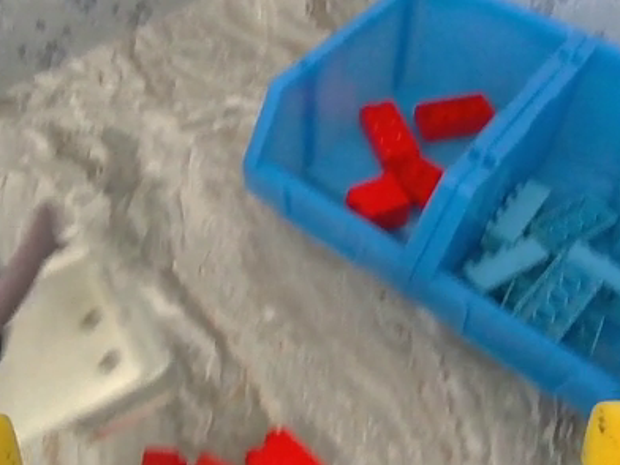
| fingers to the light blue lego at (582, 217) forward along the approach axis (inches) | 13.9 |
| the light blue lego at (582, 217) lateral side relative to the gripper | right |
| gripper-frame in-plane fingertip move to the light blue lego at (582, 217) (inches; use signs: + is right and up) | (8.8, -5.5) |
